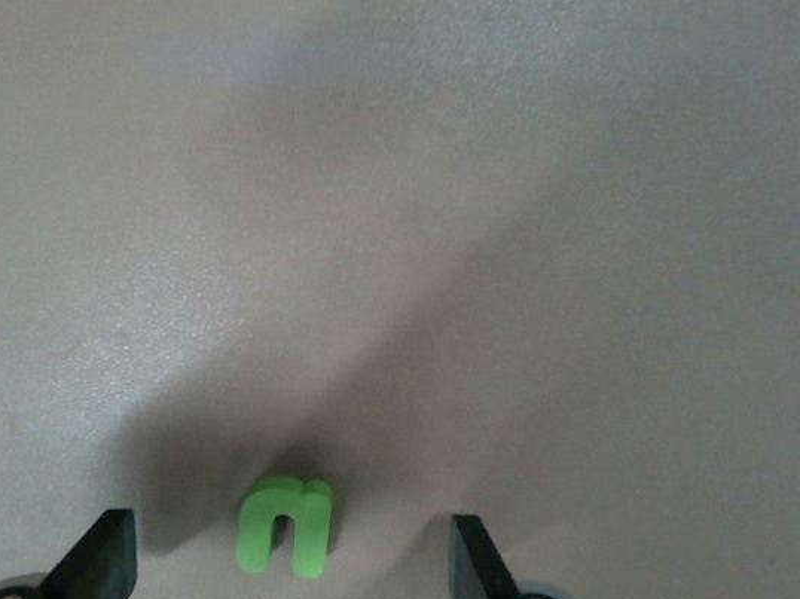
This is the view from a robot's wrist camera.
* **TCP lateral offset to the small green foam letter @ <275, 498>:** 0.3 cm to the left
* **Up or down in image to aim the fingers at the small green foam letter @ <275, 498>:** up
